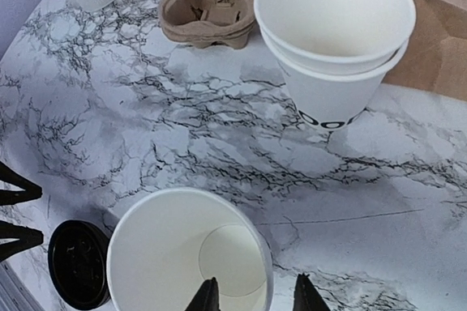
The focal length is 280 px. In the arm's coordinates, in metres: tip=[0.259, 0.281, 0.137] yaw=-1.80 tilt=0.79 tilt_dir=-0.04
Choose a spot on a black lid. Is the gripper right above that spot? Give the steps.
Black lid: at (78, 245)
Spot straight below the gripper: (283, 262)
Error right in the picture ≈ -0.204 m
Error up in the picture ≈ 0.003 m
Picture right, in the arm's axes = (cos(yaw), sin(yaw)) = (cos(-1.80), sin(-1.80)) = (-0.227, -0.974)
Picture up, in the arm's axes = (-sin(yaw), cos(yaw)) = (0.974, -0.227)
Move = error right · picture right + error up · picture up = -0.204 · (-0.227, -0.974) + 0.003 · (0.974, -0.227) = (0.049, 0.198) m
Goal = tip + move = (0.259, 0.281) + (0.049, 0.198) = (0.308, 0.479) m
Distance to move = √(0.049² + 0.198²) = 0.204 m
Lined up (within 0.02 m)? 0.204 ≥ 0.02, so no
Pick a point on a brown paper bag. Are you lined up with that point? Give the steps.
Brown paper bag: at (462, 55)
Spot straight below the gripper: (283, 262)
Error right in the picture ≈ 0.163 m
Error up in the picture ≈ 0.147 m
Picture right, in the arm's axes = (cos(yaw), sin(yaw)) = (cos(-1.80), sin(-1.80)) = (-0.227, -0.974)
Picture up, in the arm's axes = (-sin(yaw), cos(yaw)) = (0.974, -0.227)
Move = error right · picture right + error up · picture up = 0.163 · (-0.227, -0.974) + 0.147 · (0.974, -0.227) = (0.106, -0.192) m
Goal = tip + move = (0.259, 0.281) + (0.106, -0.192) = (0.365, 0.089) m
Distance to move = √(0.106² + (-0.192)²) = 0.219 m
Lined up (within 0.02 m)? 0.219 ≥ 0.02, so no
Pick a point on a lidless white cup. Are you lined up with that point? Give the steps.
Lidless white cup: at (337, 14)
Spot straight below the gripper: (283, 262)
Error right in the picture ≈ 0.054 m
Error up in the picture ≈ 0.161 m
Picture right, in the arm's axes = (cos(yaw), sin(yaw)) = (cos(-1.80), sin(-1.80)) = (-0.227, -0.974)
Picture up, in the arm's axes = (-sin(yaw), cos(yaw)) = (0.974, -0.227)
Move = error right · picture right + error up · picture up = 0.054 · (-0.227, -0.974) + 0.161 · (0.974, -0.227) = (0.145, -0.089) m
Goal = tip + move = (0.259, 0.281) + (0.145, -0.089) = (0.404, 0.192) m
Distance to move = √(0.145² + (-0.089)²) = 0.170 m
Lined up (within 0.02 m)? 0.170 ≥ 0.02, so no
